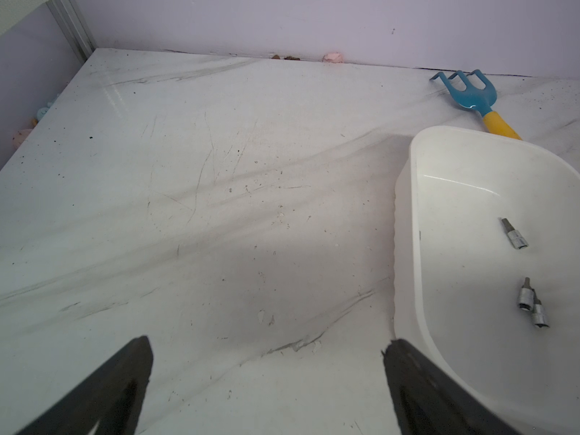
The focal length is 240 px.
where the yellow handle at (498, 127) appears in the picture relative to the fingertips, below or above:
above
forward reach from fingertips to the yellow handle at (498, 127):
28.9 cm
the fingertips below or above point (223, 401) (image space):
above
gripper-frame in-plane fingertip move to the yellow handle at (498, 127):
31.4 cm to the right / 3.6 cm up
